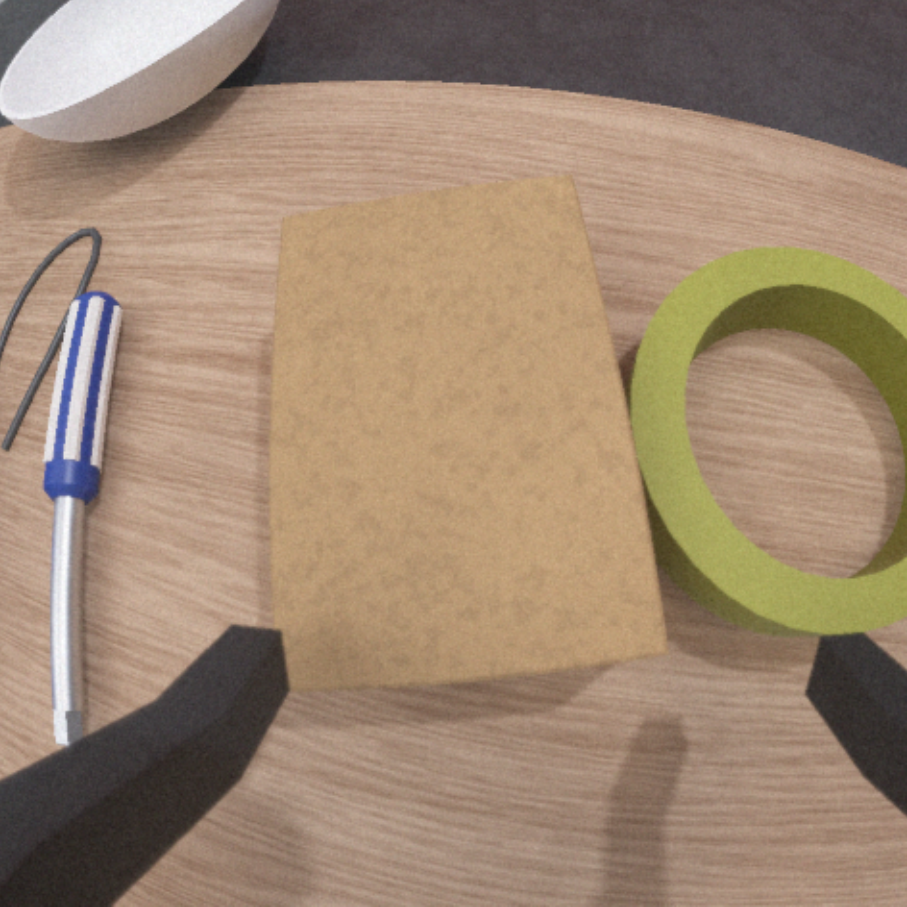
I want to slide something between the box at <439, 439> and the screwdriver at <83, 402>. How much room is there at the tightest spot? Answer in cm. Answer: 7.2
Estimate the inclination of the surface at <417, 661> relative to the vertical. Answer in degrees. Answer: 90
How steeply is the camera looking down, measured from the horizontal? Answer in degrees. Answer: 71
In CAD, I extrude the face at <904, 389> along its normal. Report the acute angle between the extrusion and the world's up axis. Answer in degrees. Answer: 90
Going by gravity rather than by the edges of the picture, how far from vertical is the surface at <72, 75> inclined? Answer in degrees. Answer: 42
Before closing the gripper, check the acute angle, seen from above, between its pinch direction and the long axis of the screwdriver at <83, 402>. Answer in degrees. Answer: 82
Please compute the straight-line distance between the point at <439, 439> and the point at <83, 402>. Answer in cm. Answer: 11.8
